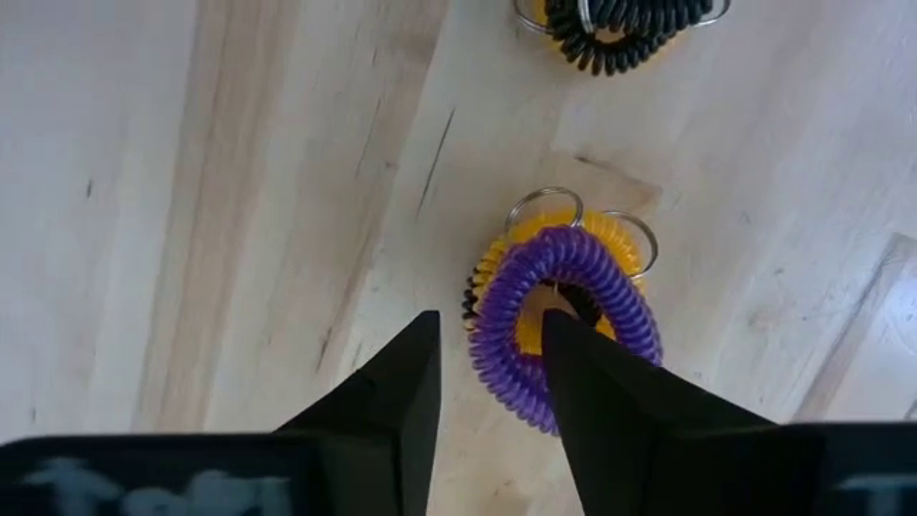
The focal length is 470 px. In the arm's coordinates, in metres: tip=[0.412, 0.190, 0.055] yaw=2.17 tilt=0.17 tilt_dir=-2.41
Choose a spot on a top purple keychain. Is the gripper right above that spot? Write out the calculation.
Top purple keychain: pixel (496, 318)
Going straight down, the gripper lands at: (498, 321)
Gap right in the picture ≈ -0.001 m
Gap up in the picture ≈ 0.001 m
Picture right, in the arm's axes = (cos(yaw), sin(yaw)) = (cos(2.17), sin(2.17)) = (-0.564, 0.826)
Picture up, in the arm's axes = (-sin(yaw), cos(yaw)) = (-0.826, -0.564)
Move = gap right × picture right + gap up × picture up = -0.001 × (-0.564, 0.826) + 0.001 × (-0.826, -0.564) = (0.000, -0.001) m
Target = tip + move = (0.412, 0.190) + (0.000, -0.001) = (0.412, 0.189) m
Distance to move = √(0.000² + (-0.001)²) = 0.001 m
Lined up (within 0.02 m)? 0.001 < 0.02, so yes
